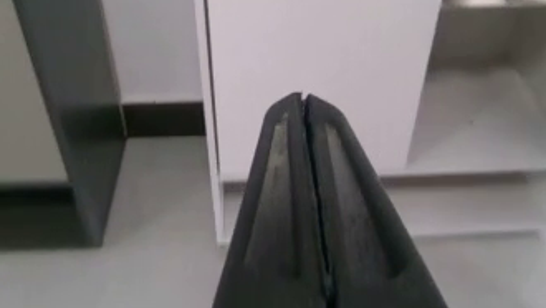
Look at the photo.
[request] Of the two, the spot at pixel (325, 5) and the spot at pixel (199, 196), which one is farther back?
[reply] The spot at pixel (199, 196).
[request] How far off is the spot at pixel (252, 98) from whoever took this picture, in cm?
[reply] About 59.1 cm.
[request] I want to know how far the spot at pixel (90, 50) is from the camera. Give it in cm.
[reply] About 72.4 cm.
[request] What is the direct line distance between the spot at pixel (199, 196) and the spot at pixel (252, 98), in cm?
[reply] About 27.2 cm.
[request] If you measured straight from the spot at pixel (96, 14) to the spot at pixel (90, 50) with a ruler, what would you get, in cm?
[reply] About 6.5 cm.
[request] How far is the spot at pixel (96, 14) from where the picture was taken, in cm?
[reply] About 75.3 cm.
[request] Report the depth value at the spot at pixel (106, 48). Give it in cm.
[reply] About 80.1 cm.
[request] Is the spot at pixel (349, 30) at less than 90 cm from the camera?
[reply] Yes.
